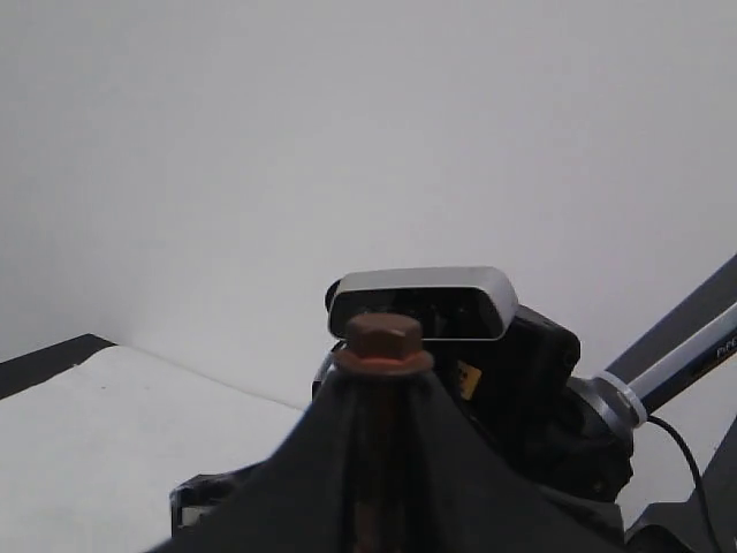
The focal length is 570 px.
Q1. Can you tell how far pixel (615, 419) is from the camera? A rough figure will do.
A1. About 12 inches.

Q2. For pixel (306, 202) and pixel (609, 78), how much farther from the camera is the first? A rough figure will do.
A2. About 5 inches.

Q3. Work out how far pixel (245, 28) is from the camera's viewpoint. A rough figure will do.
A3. About 26 inches.

